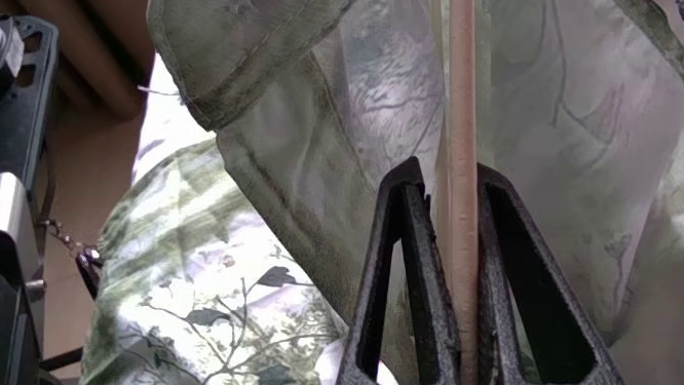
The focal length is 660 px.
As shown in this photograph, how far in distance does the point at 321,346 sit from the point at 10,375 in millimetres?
211

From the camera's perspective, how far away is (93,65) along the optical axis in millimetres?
1613

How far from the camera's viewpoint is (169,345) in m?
0.36

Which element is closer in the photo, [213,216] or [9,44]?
[213,216]

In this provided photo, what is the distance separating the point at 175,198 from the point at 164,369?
124mm

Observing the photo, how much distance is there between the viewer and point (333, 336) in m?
0.34

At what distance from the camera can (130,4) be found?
1547 millimetres

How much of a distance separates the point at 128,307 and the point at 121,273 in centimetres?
3.0

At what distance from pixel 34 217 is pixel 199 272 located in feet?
0.60

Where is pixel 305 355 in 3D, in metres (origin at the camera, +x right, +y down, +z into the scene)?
(-0.018, 0.084, 0.339)

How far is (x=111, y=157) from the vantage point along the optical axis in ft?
5.37

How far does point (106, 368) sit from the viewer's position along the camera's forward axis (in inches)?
15.82

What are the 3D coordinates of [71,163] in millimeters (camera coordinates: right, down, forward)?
(-661, -69, 1668)

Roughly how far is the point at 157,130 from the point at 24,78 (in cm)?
16.3

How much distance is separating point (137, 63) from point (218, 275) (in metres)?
1.41

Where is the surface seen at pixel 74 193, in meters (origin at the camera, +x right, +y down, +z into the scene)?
(-0.626, 0.004, 1.597)

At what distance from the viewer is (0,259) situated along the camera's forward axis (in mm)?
466

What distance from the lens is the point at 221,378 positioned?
33.9cm

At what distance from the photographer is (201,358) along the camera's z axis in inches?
13.78
